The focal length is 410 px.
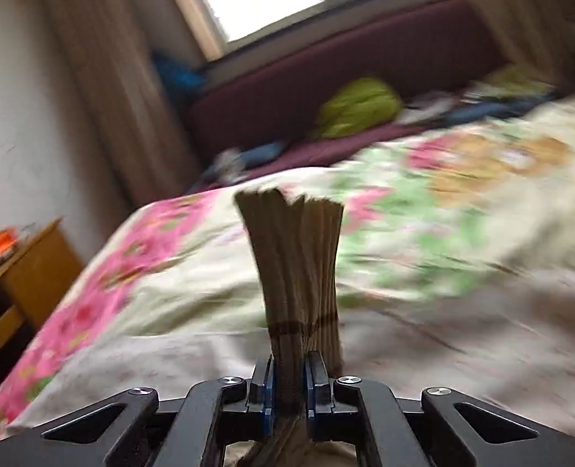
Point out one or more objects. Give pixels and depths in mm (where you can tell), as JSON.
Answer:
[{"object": "bed", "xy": [540, 322], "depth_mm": 347}, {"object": "sock", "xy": [300, 279]}]

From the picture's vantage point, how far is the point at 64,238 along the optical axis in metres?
1.43

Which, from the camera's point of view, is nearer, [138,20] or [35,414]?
[35,414]

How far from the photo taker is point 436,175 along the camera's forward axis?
71.8 cm

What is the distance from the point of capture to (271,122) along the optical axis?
81.38 inches

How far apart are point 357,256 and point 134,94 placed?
77.02 inches

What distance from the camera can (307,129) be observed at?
201.5cm

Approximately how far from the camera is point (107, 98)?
2.12 m

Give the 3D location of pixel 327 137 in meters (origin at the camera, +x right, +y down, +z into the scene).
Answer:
(0.175, -0.427, 1.795)

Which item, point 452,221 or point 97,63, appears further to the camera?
point 97,63

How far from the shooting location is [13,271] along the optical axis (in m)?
1.21

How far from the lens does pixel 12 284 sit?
3.912ft

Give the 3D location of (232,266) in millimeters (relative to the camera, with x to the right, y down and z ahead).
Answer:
(-99, 58, 732)

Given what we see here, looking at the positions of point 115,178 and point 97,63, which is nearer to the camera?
point 97,63

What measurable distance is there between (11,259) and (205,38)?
1.59 meters

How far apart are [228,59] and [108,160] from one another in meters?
0.93

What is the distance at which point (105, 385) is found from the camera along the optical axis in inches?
20.54

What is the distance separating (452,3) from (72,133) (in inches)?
82.61
